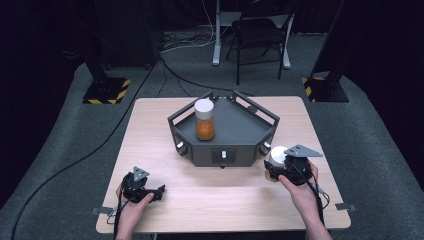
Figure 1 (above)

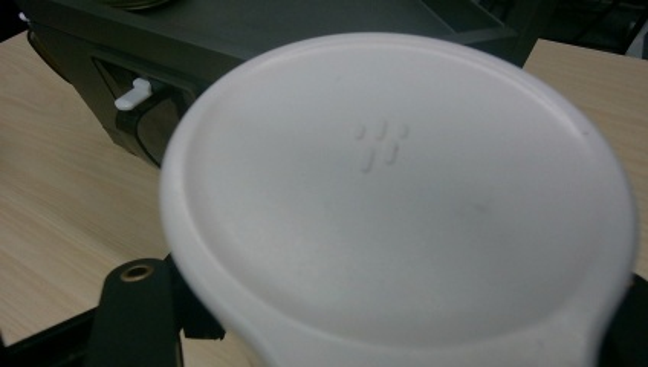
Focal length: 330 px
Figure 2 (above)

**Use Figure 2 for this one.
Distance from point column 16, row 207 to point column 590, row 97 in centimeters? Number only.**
62.6

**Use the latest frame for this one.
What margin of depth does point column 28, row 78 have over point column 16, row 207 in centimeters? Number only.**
12.2

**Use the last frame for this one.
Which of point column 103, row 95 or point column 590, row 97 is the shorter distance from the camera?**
point column 103, row 95

